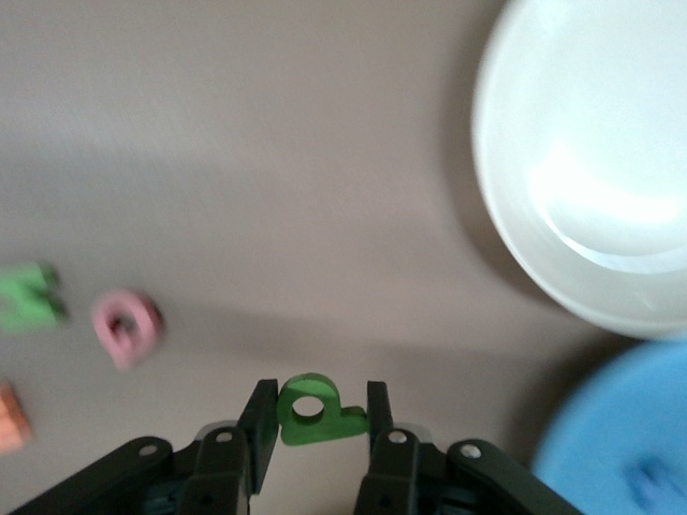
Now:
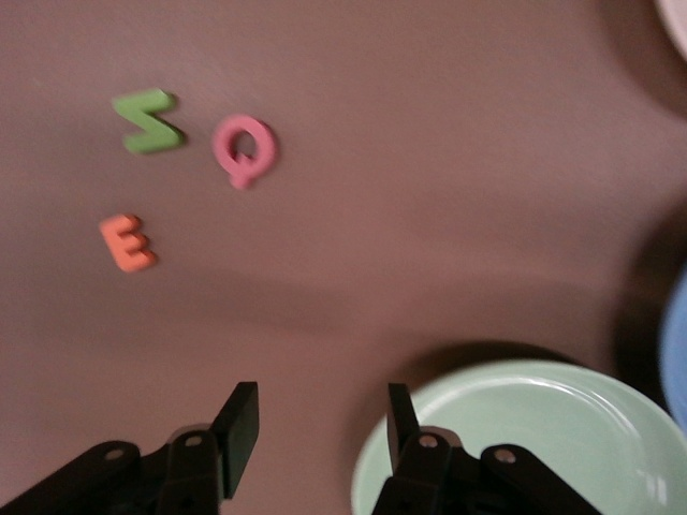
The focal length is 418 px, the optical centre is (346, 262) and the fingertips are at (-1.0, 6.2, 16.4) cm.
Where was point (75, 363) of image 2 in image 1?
out of view
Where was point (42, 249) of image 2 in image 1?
out of view
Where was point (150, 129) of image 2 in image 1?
[27, 301]
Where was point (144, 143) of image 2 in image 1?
[21, 317]
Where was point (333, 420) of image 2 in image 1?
out of view
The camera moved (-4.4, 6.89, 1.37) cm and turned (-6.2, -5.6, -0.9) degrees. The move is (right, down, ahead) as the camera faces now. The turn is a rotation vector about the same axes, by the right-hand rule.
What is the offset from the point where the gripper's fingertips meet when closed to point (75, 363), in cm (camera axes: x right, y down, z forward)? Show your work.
Same point in image 1: out of view, so can't triangulate
Estimated depth ~ 28.7 cm
Right of the camera ~ -18.9 cm
Down from the camera ~ 7.0 cm
Offset = (right, down, depth) - fingertips = (-18.9, 7.0, 28.7) - (-1.0, 6.2, 16.4) = (-17.9, 0.8, 12.3) cm
Between the fingers? no
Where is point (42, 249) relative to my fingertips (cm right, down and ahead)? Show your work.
Same point in image 1: out of view, so can't triangulate
Estimated depth ~ 26.7 cm
Right of the camera ~ -19.7 cm
Down from the camera ~ -0.8 cm
Offset = (right, down, depth) - fingertips = (-19.7, -0.8, 26.7) - (-1.0, 6.2, 16.4) = (-18.7, -7.0, 10.3) cm
Between the fingers? no
